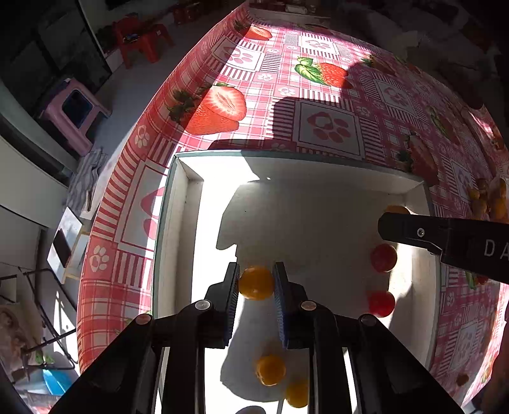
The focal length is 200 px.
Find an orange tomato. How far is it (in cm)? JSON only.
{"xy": [256, 282], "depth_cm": 11.0}
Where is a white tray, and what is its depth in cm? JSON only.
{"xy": [178, 204], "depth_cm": 13.2}
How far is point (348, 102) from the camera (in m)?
0.20
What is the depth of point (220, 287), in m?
0.09
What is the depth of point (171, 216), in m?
0.12
